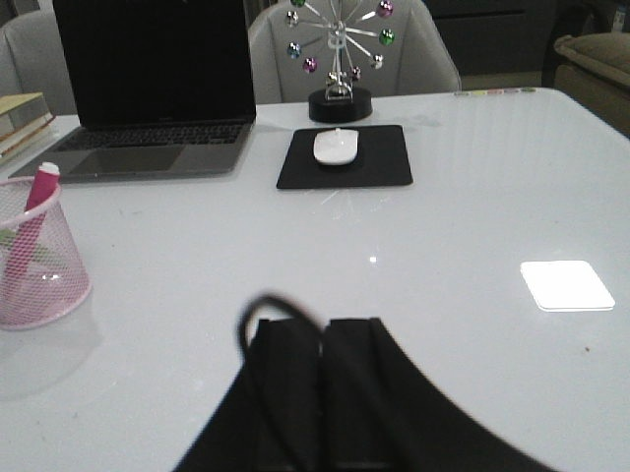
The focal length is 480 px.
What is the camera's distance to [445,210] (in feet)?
1.687

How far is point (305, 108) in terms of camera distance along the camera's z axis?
853 millimetres

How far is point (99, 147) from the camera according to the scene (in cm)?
72.3

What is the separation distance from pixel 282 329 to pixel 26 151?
80.1 centimetres

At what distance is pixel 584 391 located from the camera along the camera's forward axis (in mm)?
309

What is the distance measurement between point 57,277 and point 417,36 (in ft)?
2.628

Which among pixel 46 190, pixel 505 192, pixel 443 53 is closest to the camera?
pixel 46 190

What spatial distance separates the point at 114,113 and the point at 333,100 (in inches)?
14.45

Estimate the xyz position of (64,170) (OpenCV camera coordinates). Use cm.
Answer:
(-33.3, -7.3, 65.8)

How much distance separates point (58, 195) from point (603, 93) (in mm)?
1415

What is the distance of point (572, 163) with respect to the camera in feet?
1.923

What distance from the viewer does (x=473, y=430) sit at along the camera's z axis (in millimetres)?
73

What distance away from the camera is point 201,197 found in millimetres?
582

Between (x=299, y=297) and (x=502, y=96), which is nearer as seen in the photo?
(x=299, y=297)

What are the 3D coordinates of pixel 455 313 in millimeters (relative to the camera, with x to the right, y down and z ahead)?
(112, 69, 379)

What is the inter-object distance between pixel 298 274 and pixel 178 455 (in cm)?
18.5

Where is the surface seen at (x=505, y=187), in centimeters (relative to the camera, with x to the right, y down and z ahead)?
(21.8, -4.2, 54.9)

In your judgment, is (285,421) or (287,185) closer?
(285,421)

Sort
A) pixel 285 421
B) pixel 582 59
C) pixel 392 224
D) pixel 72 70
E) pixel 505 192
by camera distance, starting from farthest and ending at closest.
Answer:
pixel 582 59 > pixel 72 70 > pixel 505 192 > pixel 392 224 > pixel 285 421

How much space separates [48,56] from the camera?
3.756 ft

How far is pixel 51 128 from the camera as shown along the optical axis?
0.860 metres

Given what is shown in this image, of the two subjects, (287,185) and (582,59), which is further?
(582,59)

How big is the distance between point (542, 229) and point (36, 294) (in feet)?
1.484
